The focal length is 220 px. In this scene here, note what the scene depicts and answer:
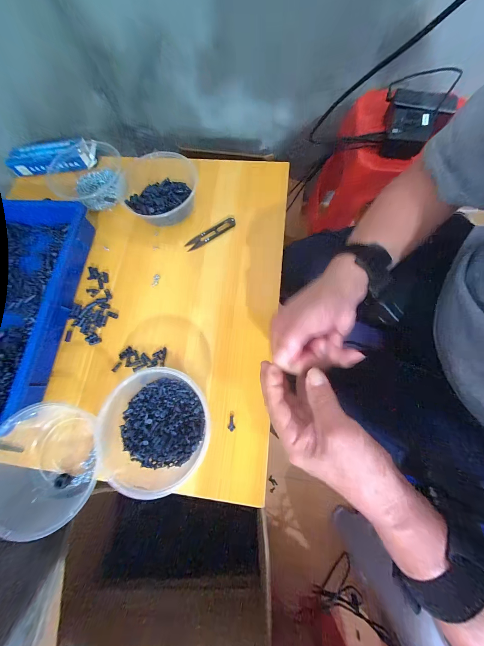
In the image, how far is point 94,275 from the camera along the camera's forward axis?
15.63 inches

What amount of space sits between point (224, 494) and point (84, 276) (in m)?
0.42

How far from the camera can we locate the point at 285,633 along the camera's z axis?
550mm

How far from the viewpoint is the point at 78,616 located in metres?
0.55

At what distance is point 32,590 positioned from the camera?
0.76m

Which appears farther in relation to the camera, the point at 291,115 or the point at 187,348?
the point at 291,115

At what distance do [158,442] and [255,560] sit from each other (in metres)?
0.75

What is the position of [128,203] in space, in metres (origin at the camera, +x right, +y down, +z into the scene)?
(-0.198, -0.207, 0.375)

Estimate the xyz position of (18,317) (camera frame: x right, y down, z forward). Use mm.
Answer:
(-373, -10, 369)

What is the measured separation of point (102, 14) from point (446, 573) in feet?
3.27

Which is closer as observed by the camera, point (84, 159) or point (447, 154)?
point (447, 154)

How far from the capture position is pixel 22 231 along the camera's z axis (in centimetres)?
40.7

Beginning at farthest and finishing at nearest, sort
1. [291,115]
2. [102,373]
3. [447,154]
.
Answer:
[291,115], [102,373], [447,154]

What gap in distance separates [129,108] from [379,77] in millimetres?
739

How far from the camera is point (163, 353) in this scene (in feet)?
1.19

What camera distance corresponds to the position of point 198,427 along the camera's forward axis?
1.033 feet

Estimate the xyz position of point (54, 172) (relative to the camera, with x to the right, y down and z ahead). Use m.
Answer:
(-0.392, -0.314, 0.447)

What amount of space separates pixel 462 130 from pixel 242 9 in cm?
49.0

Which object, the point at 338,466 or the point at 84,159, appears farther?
the point at 84,159

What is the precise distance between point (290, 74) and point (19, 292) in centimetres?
79.9

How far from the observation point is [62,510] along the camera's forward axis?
0.968 ft

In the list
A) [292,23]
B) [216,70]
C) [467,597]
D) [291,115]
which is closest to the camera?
[467,597]

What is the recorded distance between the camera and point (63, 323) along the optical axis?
37.7cm
